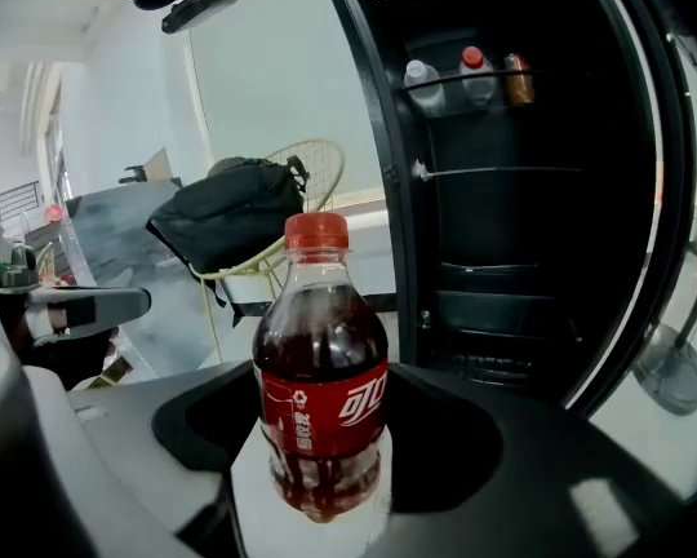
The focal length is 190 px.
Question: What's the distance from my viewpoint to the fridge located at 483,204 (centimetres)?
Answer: 41.6

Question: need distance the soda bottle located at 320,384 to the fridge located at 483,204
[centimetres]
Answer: 54.1

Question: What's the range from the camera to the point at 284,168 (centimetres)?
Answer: 40.9

